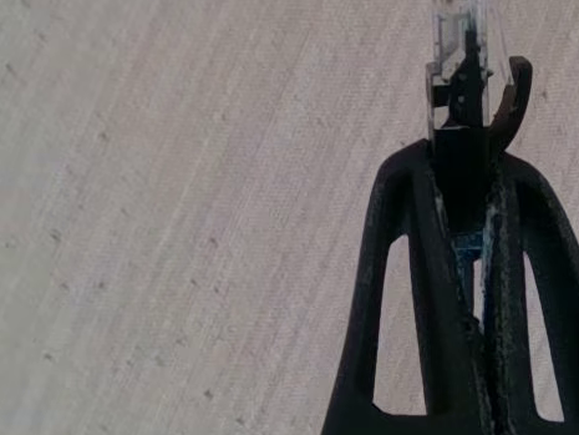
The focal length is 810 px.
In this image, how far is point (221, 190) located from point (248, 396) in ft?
0.190

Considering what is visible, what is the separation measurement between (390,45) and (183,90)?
0.061 m

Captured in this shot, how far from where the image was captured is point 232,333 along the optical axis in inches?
8.96

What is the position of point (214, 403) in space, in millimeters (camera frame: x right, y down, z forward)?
(-20, 51, 227)

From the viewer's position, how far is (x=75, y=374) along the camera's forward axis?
0.238 metres

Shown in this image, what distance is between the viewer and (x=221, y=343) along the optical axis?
22.8cm

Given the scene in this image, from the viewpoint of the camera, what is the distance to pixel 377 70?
0.733ft

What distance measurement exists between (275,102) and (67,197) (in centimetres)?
6.6

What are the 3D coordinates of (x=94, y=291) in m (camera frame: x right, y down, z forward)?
(-0.055, 0.021, 0.239)

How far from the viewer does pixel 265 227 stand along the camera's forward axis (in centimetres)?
22.8

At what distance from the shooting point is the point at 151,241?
23.5 cm

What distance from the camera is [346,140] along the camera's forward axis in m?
0.223

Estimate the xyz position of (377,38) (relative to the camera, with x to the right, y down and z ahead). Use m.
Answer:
(0.025, -0.050, 0.225)

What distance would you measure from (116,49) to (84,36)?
0.035 feet

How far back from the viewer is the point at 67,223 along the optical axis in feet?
0.792

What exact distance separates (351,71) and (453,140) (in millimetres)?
116

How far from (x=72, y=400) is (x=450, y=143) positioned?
16.2cm

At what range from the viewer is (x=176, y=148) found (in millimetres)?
236
